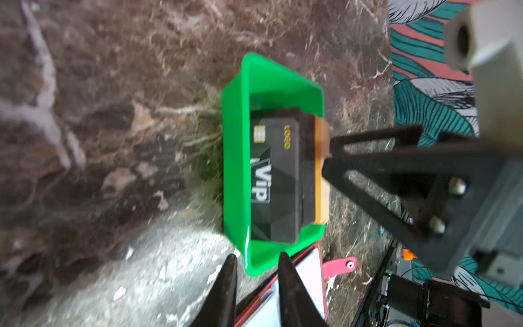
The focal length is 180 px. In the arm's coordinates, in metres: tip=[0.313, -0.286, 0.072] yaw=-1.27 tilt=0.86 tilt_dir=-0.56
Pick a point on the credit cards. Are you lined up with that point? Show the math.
Credit cards: pixel (272, 184)
Where the gripper would land if lowered vertically: (204, 234)
Offset right in the picture ≈ 0.036 m
Offset up in the picture ≈ 0.035 m
Picture right, in the arm's axes = (cos(yaw), sin(yaw)) = (cos(-1.27), sin(-1.27)) = (0.296, -0.955)
Picture up, in the arm's axes = (-sin(yaw), cos(yaw)) = (0.955, 0.296)
Move = offset right × picture right + offset up × picture up = 0.036 × (0.296, -0.955) + 0.035 × (0.955, 0.296) = (0.044, -0.024) m
Target = tip + move = (0.313, -0.286) + (0.044, -0.024) = (0.357, -0.310) m
Distance to move = √(0.044² + (-0.024)²) = 0.050 m
Lined up (within 0.02 m)? 0.050 ≥ 0.02, so no
